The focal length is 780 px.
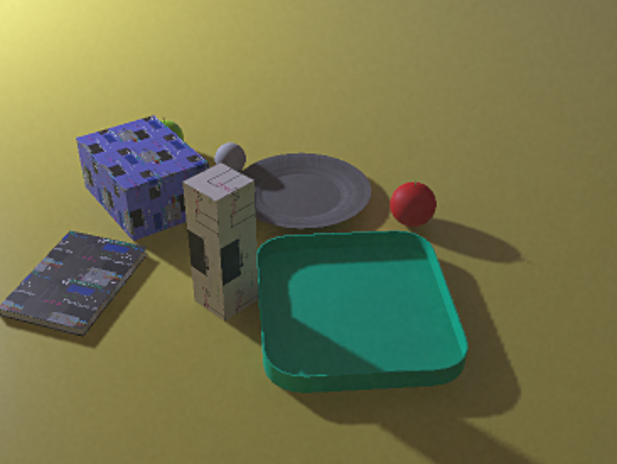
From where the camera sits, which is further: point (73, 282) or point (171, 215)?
point (171, 215)

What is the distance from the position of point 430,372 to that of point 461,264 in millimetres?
279

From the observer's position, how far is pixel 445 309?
3.788 feet

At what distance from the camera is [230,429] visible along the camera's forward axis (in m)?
0.965

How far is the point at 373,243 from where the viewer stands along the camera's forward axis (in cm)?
127.7

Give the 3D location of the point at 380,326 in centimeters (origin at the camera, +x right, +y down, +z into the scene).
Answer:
(10.3, 13.6, 112.2)

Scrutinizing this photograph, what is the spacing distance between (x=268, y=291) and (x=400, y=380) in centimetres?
26.4

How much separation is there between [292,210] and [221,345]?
1.138 feet

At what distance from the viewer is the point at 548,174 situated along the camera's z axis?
147.3cm

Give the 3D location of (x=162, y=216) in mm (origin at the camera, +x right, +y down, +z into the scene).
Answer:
(-241, -25, 1296)

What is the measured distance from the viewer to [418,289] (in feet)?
3.909

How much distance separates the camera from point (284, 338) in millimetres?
1098

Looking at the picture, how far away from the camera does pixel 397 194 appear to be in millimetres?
1303

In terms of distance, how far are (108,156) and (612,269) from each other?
0.832 metres

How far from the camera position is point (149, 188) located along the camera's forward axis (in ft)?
4.110
